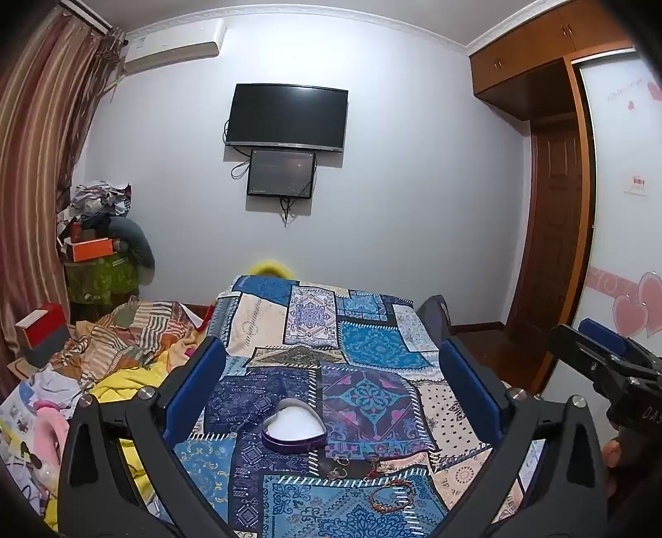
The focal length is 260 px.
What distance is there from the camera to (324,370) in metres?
0.502

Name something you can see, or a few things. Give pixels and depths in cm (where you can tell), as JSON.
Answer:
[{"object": "dark television", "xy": [287, 117], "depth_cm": 134.3}, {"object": "red beaded bracelet", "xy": [391, 497]}, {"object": "heart-shaped tin", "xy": [295, 428], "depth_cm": 33.6}, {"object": "smaller screen", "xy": [280, 173], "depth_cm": 142.2}]

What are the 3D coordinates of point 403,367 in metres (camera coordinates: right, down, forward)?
(0.196, 0.277, 0.644)

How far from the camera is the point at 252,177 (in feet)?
4.603

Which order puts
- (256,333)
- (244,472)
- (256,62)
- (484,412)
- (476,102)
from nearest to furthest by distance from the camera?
(484,412) → (244,472) → (256,333) → (256,62) → (476,102)

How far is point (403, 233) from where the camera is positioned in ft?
5.554

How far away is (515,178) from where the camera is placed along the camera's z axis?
1.723m

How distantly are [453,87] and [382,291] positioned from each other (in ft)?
5.677

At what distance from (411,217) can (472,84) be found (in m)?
1.357

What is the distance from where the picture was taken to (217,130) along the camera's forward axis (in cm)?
135.5

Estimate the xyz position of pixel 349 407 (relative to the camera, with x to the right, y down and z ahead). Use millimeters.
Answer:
(31, 254, 411)

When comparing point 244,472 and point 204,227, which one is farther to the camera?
point 204,227

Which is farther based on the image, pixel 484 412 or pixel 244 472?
pixel 244 472

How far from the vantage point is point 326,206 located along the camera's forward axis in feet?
5.186

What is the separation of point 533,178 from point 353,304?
6.705 feet

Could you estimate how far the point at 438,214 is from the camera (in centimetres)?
169.4

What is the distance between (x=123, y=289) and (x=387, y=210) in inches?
72.85

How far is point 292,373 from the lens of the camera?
0.472m
